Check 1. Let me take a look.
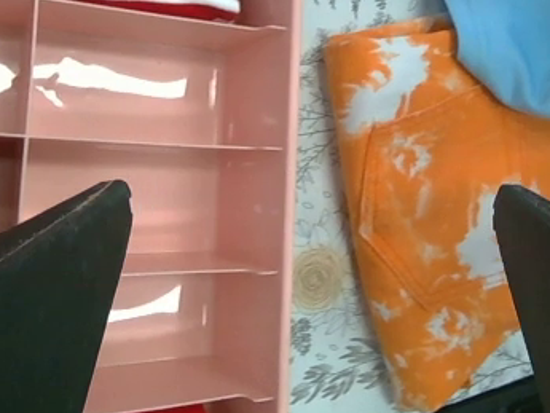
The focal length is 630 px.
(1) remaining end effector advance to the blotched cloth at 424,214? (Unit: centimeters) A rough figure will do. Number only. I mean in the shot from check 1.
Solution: 14
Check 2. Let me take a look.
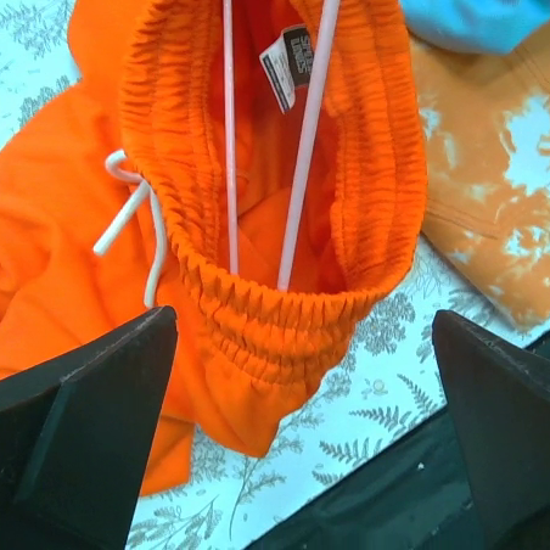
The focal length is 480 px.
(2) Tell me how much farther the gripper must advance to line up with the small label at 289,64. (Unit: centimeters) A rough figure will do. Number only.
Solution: 16
